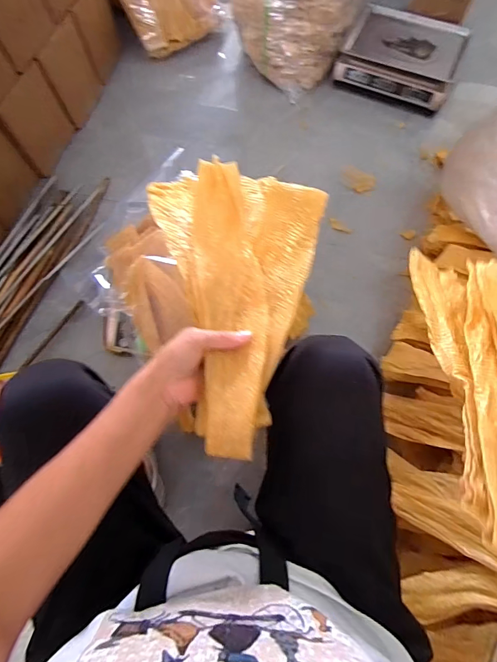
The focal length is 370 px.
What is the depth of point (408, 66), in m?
1.052
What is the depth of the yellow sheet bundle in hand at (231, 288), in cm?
41.8
